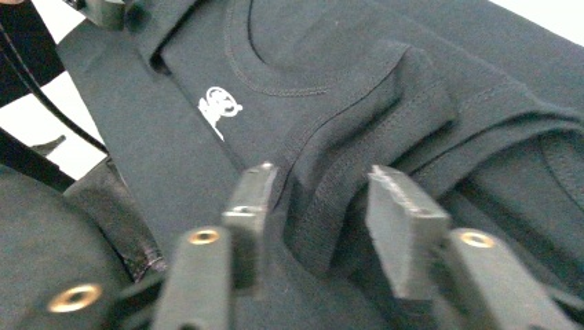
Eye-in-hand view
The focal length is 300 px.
[request] What's the distance to the point at (x=230, y=80) from the camera position in inches?
[reply] 6.9
[request] What's the distance to the point at (x=583, y=118) from the camera position in inches?
[reply] 4.3
[request] What's the distance to the point at (x=48, y=131) from the camera position in inches?
[reply] 44.8
[request] What's the distance to the point at (x=164, y=187) from the camera position in inches?
[reply] 6.6
[request] What's the distance to the point at (x=375, y=178) from the camera position in inches?
[reply] 3.6
[request] What's the distance to the point at (x=254, y=231) from the camera position in inches?
[reply] 2.8
[request] Please report the distance between the lens and the point at (x=530, y=36). In inches, please.
[reply] 5.4
[request] How far is the point at (x=164, y=187) from the point at (x=230, y=80) in inches?
[reply] 2.8
